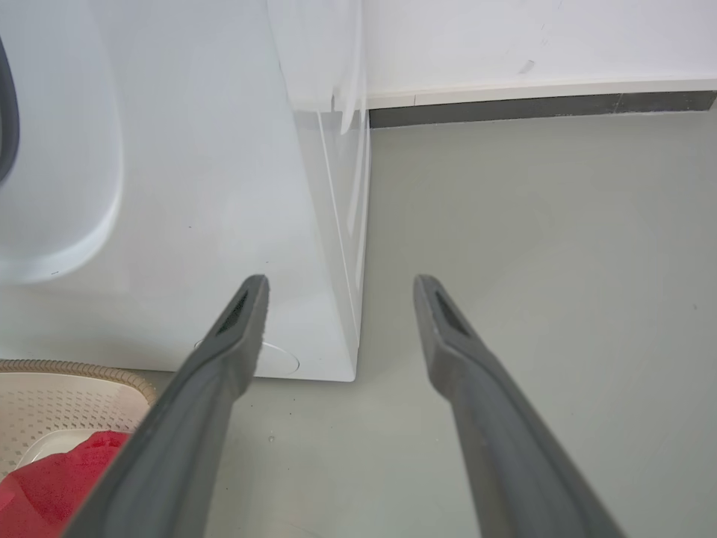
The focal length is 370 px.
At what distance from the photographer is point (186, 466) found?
59 millimetres

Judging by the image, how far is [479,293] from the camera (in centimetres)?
53.5

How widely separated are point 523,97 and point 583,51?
0.118 meters

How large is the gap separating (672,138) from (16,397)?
1.093 meters

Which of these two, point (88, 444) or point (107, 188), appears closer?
point (107, 188)

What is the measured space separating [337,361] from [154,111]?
11.65 inches

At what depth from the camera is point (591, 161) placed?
2.217 feet

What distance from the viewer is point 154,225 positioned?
0.232 m

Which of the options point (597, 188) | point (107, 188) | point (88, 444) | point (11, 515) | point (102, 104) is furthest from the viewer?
point (597, 188)

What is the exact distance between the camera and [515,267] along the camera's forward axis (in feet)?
1.817

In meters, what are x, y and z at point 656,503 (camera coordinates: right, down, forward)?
(0.293, 0.230, 0.363)

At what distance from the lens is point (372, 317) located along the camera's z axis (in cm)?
52.6

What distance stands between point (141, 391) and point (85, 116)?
24.1 cm

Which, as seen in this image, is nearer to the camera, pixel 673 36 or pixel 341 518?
pixel 341 518

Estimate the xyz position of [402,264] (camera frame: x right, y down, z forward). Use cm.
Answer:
(6.9, -0.7, 58.2)

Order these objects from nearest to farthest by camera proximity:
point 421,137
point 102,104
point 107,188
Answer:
1. point 102,104
2. point 107,188
3. point 421,137

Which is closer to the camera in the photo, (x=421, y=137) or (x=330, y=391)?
(x=330, y=391)

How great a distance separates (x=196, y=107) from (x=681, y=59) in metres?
0.876

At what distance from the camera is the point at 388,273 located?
1.887 feet

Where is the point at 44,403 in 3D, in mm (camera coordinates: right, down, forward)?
(-368, 159, 398)

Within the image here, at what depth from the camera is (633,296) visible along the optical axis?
0.504 meters

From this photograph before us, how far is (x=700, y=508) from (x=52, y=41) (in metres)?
0.621

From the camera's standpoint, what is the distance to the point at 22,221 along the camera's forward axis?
0.878 ft
